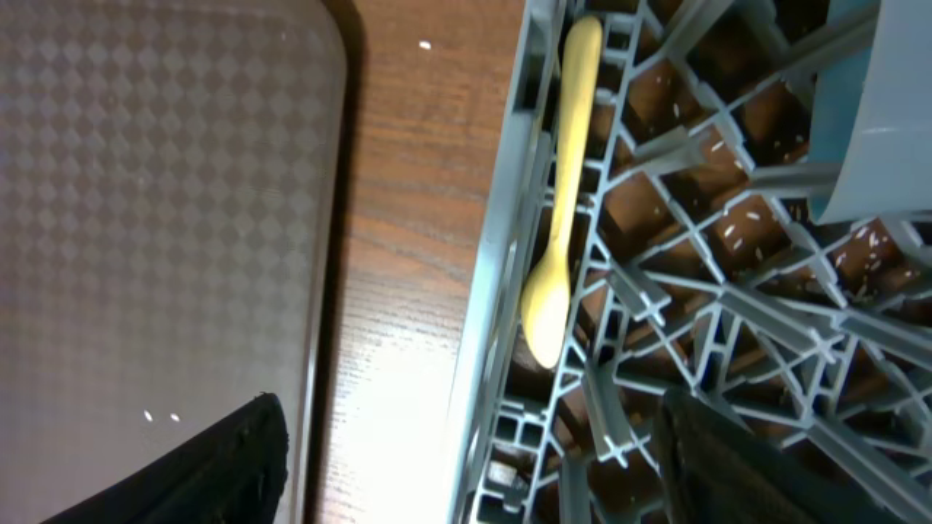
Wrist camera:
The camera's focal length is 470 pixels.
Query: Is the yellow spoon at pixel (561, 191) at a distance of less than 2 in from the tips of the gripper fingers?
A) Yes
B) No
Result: B
